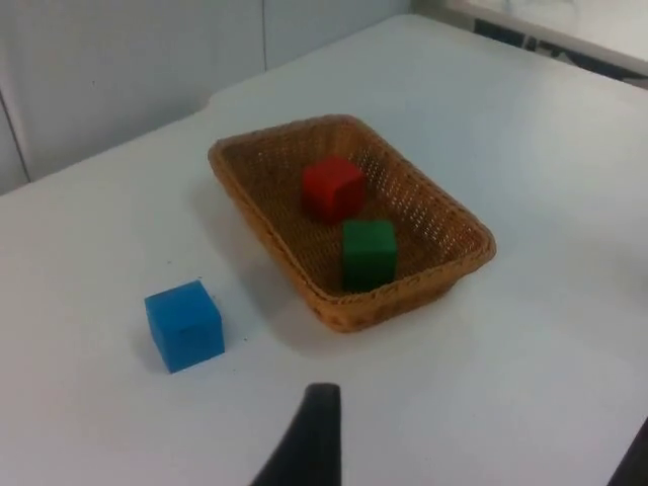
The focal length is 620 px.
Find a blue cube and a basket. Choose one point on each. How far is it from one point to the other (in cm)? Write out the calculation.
Blue cube: pixel (183, 325), depth: about 50.5 cm
Basket: pixel (447, 269), depth: about 54.6 cm
Offset in the image plane: about 22.6 cm
Depth offset = 54.6 - 50.5 = 4.1 cm
Distance = sqrt(offset in the image plane^2 + depth offset^2) = sqrt(22.6^2 + 4.1^2) = 23.0 cm
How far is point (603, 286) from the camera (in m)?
0.63
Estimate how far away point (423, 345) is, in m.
0.56
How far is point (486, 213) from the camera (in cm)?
71.7
